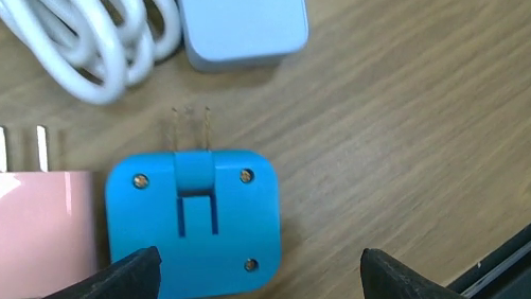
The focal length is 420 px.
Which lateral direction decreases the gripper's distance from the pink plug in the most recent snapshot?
left
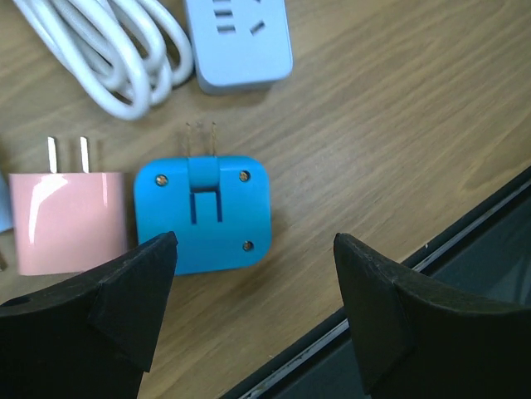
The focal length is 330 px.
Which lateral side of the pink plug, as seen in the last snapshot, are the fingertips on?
right
